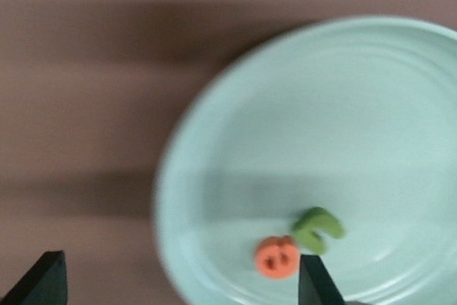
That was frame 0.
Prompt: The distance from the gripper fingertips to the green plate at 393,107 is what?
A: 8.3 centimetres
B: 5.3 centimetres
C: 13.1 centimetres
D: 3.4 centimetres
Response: C

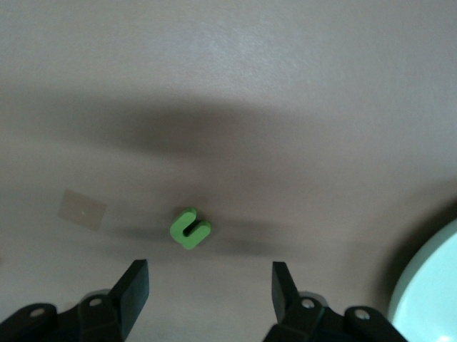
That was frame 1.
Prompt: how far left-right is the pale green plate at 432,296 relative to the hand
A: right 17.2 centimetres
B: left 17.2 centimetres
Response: A

